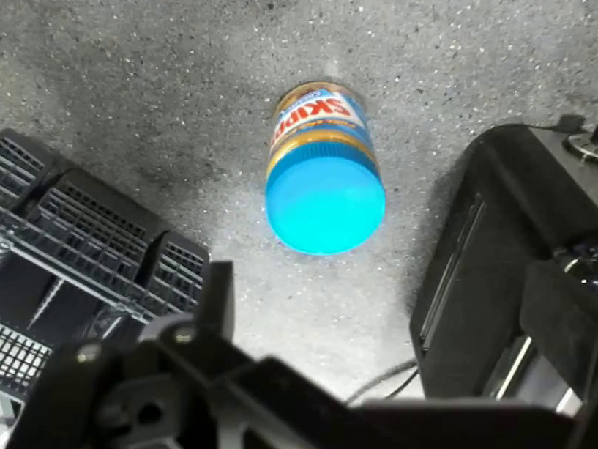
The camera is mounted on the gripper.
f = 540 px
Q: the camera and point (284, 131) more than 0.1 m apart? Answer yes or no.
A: Yes.
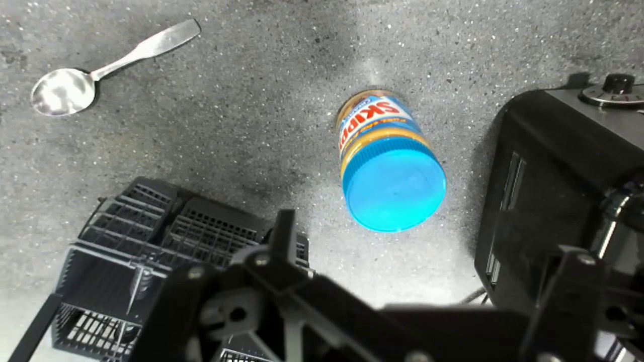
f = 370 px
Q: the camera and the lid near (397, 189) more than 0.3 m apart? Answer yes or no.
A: No.
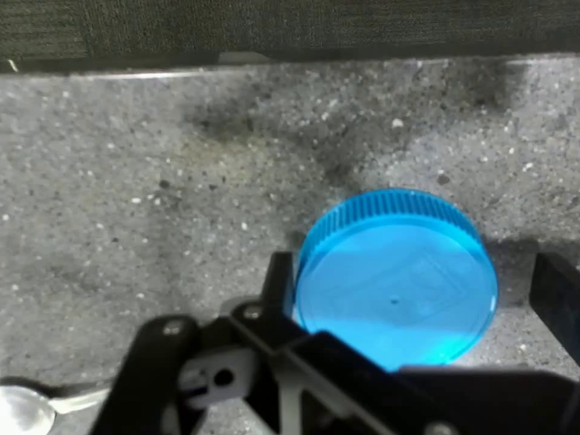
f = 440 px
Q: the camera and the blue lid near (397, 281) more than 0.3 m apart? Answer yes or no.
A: No.
